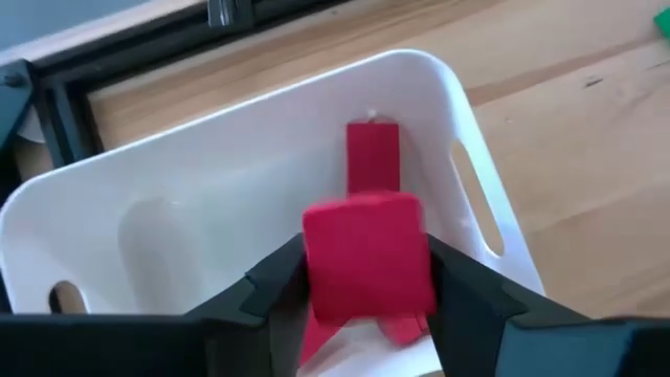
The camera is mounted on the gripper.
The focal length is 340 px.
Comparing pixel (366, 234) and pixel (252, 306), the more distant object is pixel (366, 234).
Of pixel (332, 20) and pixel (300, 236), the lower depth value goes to pixel (300, 236).
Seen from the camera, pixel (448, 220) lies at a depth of 20.2 cm.
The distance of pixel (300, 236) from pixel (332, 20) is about 17.7 cm.
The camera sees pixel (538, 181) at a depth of 21.8 cm.
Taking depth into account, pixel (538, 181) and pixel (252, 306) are 21.6 cm apart.
